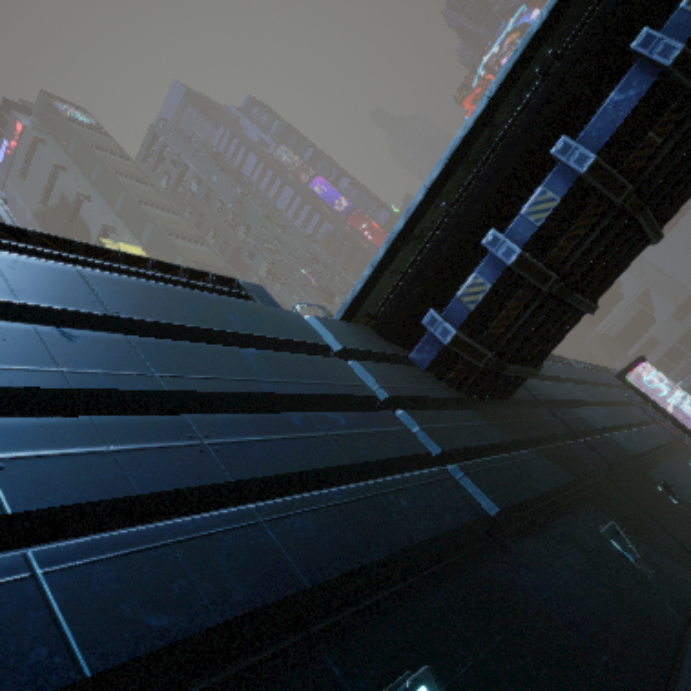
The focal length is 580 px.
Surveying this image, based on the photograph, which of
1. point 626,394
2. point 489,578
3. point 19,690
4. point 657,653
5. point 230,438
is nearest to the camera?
point 19,690

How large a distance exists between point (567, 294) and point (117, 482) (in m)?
6.83

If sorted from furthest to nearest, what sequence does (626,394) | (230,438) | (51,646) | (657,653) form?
1. (626,394)
2. (657,653)
3. (230,438)
4. (51,646)

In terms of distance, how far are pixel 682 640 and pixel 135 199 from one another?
62.0m

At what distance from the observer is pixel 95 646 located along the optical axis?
2.41 m

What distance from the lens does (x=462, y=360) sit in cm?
858

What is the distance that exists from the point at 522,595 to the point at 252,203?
74.4 m

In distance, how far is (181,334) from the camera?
215 inches

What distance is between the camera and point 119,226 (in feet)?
198

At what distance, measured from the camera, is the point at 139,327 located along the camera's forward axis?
5.09m

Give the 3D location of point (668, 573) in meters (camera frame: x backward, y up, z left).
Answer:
(-8.49, -3.42, -4.82)

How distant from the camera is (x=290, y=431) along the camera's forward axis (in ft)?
16.4

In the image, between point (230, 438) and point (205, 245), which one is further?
point (205, 245)

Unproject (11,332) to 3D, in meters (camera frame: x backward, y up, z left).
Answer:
(-3.92, 0.07, 2.26)

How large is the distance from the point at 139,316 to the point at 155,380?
0.93 m

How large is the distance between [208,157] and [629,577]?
8179cm

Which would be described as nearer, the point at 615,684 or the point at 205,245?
the point at 615,684

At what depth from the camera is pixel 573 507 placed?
27.6 ft

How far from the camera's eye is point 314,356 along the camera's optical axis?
676cm

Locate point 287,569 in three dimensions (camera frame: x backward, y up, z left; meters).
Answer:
(-3.53, -1.42, 0.37)

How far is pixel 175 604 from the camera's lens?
9.30 ft

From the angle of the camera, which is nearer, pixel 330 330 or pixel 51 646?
pixel 51 646

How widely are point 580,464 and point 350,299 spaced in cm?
485
